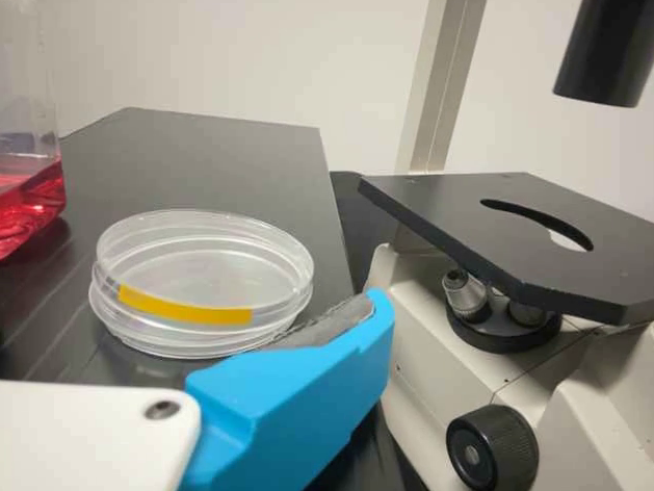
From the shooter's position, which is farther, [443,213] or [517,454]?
[443,213]

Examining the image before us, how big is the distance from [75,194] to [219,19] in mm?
771

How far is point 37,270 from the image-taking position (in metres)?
0.220

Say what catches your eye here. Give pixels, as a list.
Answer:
- petri dish (201, 277)

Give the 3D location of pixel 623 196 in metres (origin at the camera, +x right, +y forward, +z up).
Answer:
(0.722, 1.113, 0.121)

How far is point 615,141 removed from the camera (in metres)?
1.060

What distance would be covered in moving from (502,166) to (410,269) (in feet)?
2.720

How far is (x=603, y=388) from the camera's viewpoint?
245 mm

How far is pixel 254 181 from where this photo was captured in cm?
37.8

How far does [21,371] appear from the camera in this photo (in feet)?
0.529

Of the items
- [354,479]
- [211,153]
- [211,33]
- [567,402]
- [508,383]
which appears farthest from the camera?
[211,33]

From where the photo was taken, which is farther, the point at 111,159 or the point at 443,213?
the point at 111,159

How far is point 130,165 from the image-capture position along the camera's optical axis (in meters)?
0.376

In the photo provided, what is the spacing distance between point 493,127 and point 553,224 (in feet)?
2.686

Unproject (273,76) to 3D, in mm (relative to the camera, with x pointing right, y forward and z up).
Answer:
(-116, 995, 371)

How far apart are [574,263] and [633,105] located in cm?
9.6

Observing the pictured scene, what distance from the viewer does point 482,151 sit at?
3.541ft

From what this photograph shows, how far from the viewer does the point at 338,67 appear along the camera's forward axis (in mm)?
989
